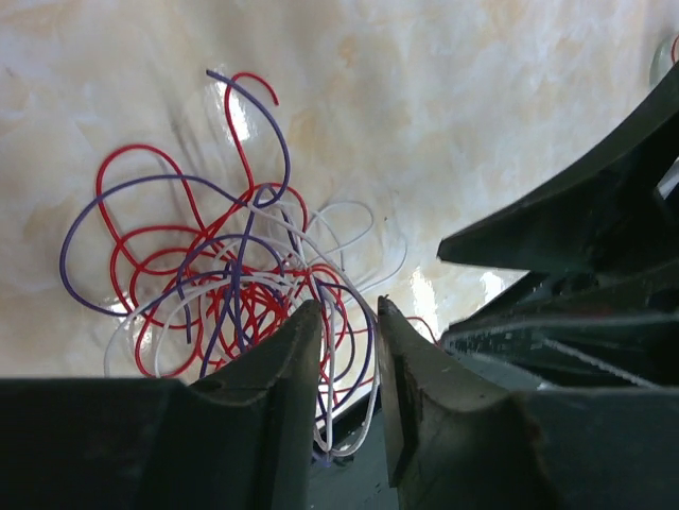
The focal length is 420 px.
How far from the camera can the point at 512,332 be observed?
15.6 centimetres

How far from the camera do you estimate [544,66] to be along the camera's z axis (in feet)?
1.01

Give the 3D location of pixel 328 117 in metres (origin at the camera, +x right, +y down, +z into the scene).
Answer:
(-0.009, -0.071, 0.214)

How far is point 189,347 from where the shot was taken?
0.20 m

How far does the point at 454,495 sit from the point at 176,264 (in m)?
0.16

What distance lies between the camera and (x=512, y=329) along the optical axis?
156 millimetres

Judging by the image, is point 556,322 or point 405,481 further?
point 556,322

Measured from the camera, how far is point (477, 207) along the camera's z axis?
0.993 ft

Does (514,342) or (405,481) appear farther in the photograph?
(514,342)

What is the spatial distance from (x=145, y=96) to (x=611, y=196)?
0.630 ft

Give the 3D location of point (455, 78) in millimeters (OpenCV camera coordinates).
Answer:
(69, -111, 258)

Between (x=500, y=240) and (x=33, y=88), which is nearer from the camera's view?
(x=33, y=88)

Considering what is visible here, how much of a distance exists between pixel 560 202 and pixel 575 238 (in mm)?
23

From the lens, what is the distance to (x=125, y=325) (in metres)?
0.18

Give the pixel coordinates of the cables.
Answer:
(228, 282)

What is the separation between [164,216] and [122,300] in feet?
0.13

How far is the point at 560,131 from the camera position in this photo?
1.117ft

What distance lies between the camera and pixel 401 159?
0.25m
